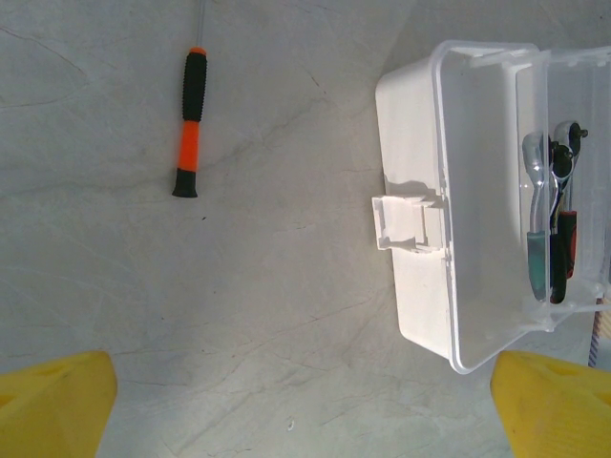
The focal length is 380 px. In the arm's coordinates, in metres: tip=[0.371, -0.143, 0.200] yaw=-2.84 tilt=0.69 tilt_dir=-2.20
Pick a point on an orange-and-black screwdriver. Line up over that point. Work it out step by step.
Orange-and-black screwdriver: at (188, 125)
Spot straight below the gripper: (150, 270)
Error right in the picture ≈ 0.024 m
Error up in the picture ≈ 0.093 m
Picture right, in the arm's axes = (cos(yaw), sin(yaw)) = (cos(-2.84), sin(-2.84)) = (-0.955, -0.297)
Picture up, in the arm's axes = (-sin(yaw), cos(yaw)) = (0.297, -0.955)
Move = error right × picture right + error up × picture up = 0.024 × (-0.955, -0.297) + 0.093 × (0.297, -0.955) = (0.005, -0.096) m
Target = tip + move = (0.371, -0.143) + (0.005, -0.096) = (0.376, -0.239) m
Distance to move = √(0.005² + (-0.096)²) = 0.096 m
Lined up already (within 0.02 m)? 0.096 ≥ 0.02, so no
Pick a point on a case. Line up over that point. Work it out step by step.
Case: at (421, 286)
Spot straight below the gripper: (150, 270)
Error right in the picture ≈ 0.208 m
Error up in the picture ≈ -0.027 m
Picture right, in the arm's axes = (cos(yaw), sin(yaw)) = (cos(-2.84), sin(-2.84)) = (-0.955, -0.297)
Picture up, in the arm's axes = (-sin(yaw), cos(yaw)) = (0.297, -0.955)
Move = error right × picture right + error up × picture up = 0.208 × (-0.955, -0.297) + (-0.027) × (0.297, -0.955) = (-0.207, -0.036) m
Target = tip + move = (0.371, -0.143) + (-0.207, -0.036) = (0.164, -0.179) m
Distance to move = √((-0.207)² + (-0.036)²) = 0.210 m
Lined up already (within 0.02 m)? 0.210 ≥ 0.02, so no
